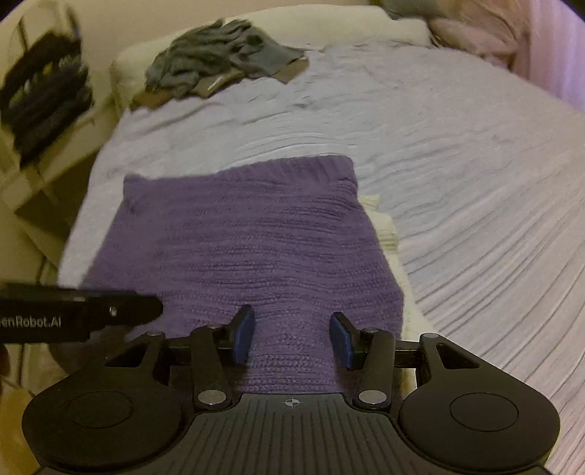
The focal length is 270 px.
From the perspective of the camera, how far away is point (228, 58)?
500mm

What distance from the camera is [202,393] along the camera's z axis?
0.183ft

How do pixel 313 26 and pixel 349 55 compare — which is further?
pixel 313 26

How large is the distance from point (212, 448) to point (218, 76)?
2.143ft

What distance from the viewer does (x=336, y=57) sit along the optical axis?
24.19 inches

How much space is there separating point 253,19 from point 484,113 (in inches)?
37.42

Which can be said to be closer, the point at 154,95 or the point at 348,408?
the point at 348,408

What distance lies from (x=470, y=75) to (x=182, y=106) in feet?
2.541

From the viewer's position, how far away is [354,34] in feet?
2.808

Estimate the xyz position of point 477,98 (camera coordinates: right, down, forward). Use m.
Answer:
(0.399, -0.323, 0.412)

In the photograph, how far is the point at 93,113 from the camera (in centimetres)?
63.2

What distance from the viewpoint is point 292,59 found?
55.5cm

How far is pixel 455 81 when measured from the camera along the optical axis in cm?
48.2

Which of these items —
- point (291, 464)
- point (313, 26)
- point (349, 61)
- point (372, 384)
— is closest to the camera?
point (291, 464)

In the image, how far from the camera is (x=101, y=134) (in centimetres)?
67.4

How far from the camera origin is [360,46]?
730 millimetres

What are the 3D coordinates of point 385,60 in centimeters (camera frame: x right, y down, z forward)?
(26.3, -52.9, 59.2)

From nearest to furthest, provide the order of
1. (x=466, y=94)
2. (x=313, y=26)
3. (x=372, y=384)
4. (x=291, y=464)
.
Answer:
(x=291, y=464) < (x=372, y=384) < (x=466, y=94) < (x=313, y=26)

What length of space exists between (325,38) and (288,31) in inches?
6.05

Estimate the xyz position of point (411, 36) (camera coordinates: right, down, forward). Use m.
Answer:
(0.557, -0.988, 0.876)

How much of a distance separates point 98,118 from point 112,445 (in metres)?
1.009

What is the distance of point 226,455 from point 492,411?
0.191 ft
